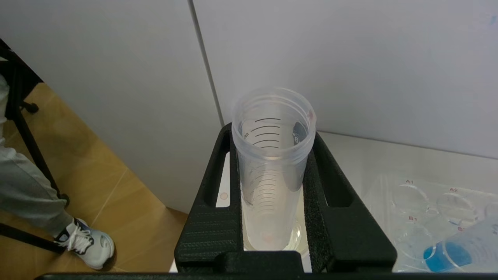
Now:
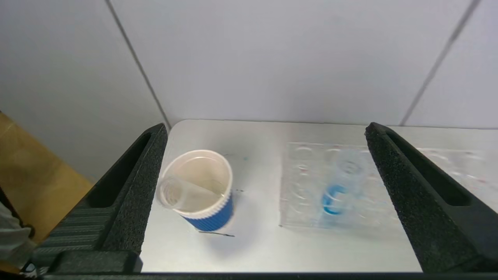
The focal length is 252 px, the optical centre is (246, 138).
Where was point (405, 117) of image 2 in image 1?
out of view
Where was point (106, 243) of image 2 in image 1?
on the gripper
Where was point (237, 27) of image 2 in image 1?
[342, 20]
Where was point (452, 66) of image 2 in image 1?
out of view
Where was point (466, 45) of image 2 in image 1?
out of view
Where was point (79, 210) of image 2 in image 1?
on the gripper
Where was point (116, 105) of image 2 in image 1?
[168, 95]
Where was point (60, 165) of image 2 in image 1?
[95, 139]
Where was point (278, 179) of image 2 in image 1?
hidden
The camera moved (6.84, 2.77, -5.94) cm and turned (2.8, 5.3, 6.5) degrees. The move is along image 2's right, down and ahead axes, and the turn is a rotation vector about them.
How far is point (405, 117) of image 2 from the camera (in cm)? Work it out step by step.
Same point in image 1: out of view, so can't triangulate
Depth ≈ 39.7 cm
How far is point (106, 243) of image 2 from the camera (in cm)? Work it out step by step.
Same point in image 1: it moves with the camera, so can't triangulate
Depth ≈ 6.6 cm
